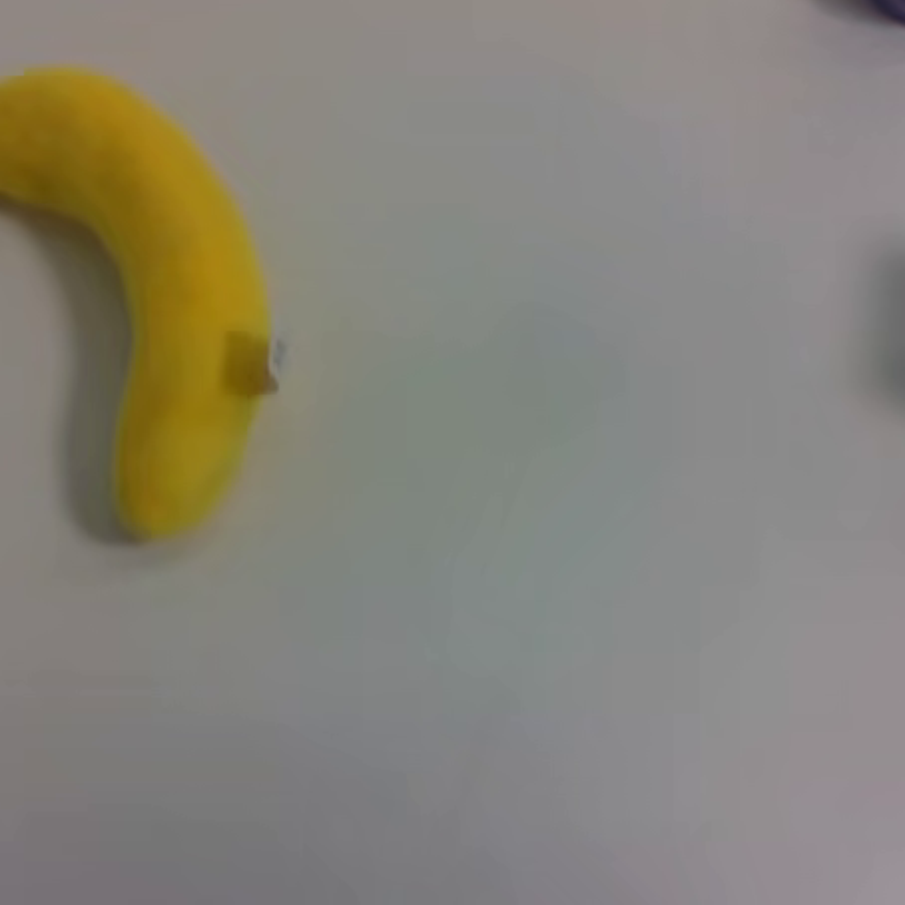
jaws-to-banana translation:
left by 0.10 m; up by 0.01 m; forward by 0.25 m
